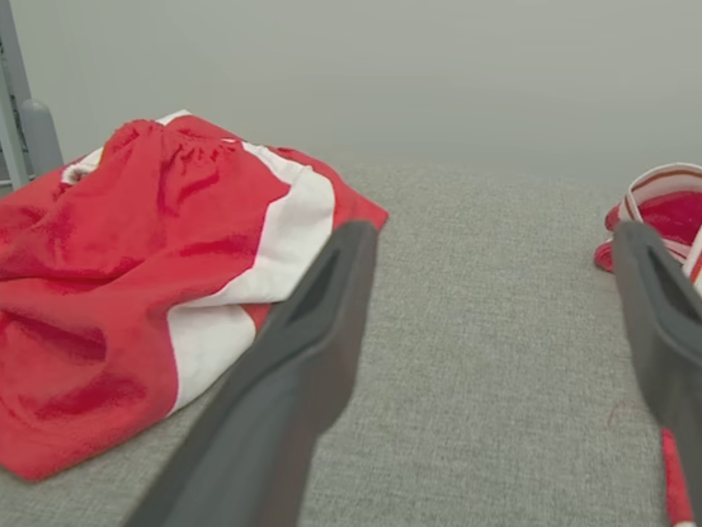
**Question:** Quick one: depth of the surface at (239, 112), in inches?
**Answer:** About 33.1 inches from the camera.

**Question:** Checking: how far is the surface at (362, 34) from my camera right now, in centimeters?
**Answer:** 72.8 centimeters from the camera.

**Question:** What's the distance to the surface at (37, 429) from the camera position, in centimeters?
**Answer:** Close to 26.7 centimeters.

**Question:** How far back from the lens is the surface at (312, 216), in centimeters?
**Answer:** It's about 34.6 centimeters away.

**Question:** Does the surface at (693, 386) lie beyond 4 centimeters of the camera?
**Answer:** Yes

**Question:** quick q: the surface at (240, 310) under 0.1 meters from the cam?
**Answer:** No

